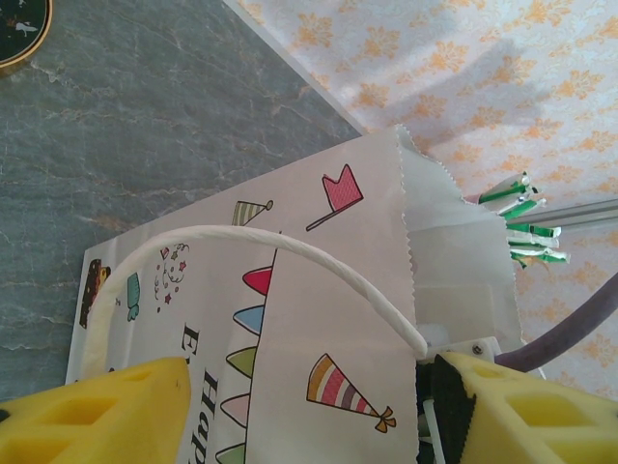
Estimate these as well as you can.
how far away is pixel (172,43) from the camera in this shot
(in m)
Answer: The z-distance from the camera to pixel (172,43) is 0.389 meters.
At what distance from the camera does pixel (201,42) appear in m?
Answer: By my estimate, pixel (201,42) is 0.417 meters from the camera.
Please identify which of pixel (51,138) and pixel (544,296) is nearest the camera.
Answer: Between pixel (51,138) and pixel (544,296), the one closer to the camera is pixel (51,138).
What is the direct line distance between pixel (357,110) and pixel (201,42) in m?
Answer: The segment joining pixel (357,110) and pixel (201,42) has a length of 0.301 meters.
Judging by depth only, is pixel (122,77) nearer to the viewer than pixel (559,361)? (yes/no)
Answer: Yes
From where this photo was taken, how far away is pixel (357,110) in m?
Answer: The distance between the camera and pixel (357,110) comes out to 0.638 meters.
